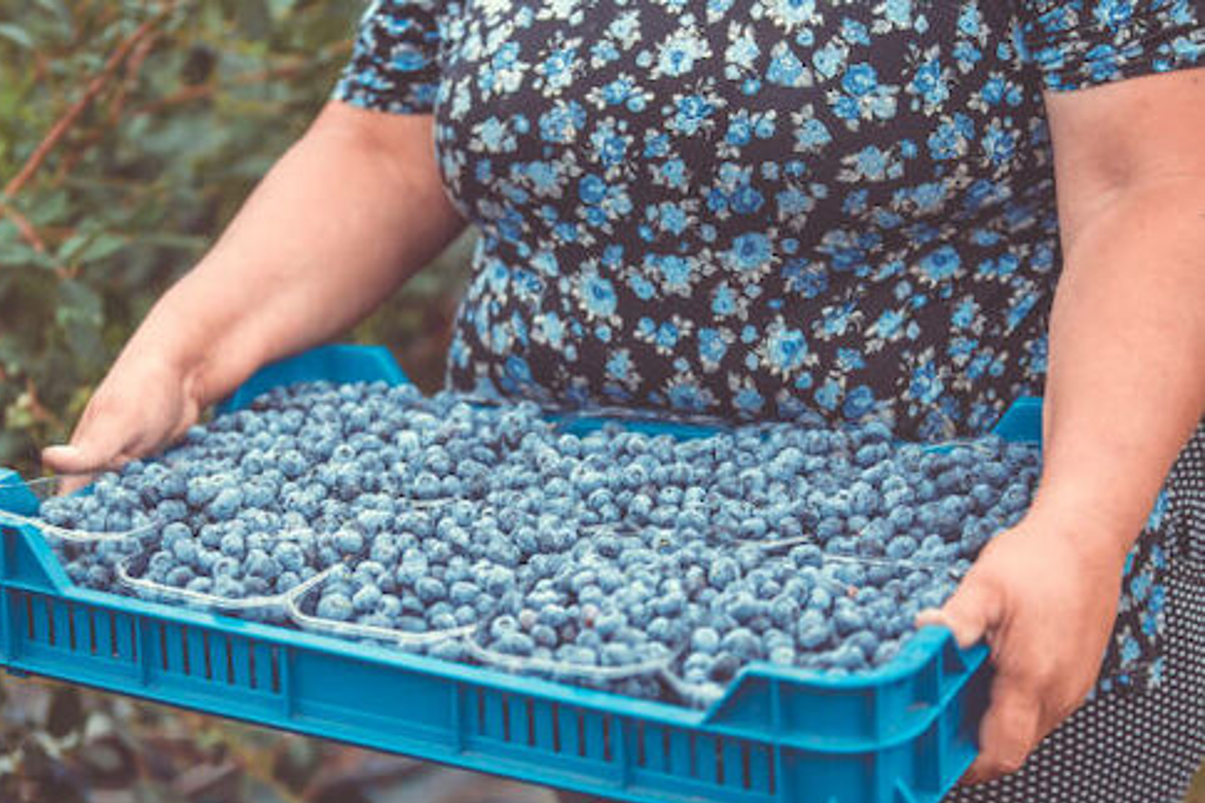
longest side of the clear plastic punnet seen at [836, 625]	17 cm.
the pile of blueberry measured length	59 cm.
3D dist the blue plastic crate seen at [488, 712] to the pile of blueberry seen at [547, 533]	17 cm.
